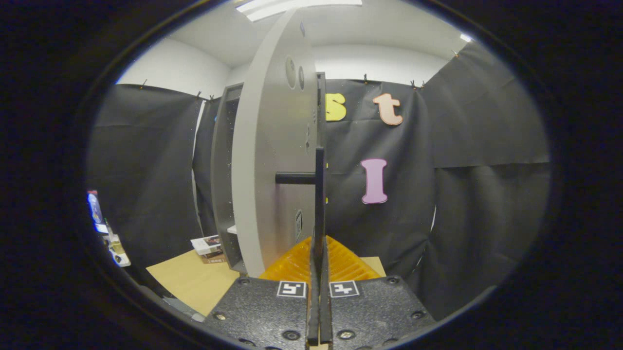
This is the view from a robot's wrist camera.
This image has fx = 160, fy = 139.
- Which is closer: pixel column 441, row 170, the stacked books seen at column 208, row 247?
- The stacked books seen at column 208, row 247
- Which is closer: pixel column 317, row 78, pixel column 435, row 213?
- Pixel column 317, row 78
- Which is closer: pixel column 227, row 163, pixel column 184, row 191?
- Pixel column 227, row 163
- Estimate the camera's range to pixel column 397, row 198. A rough figure will do.
- 91 cm
- How far does the camera sit from pixel column 334, row 131? A rough figure will do.
- 96 cm
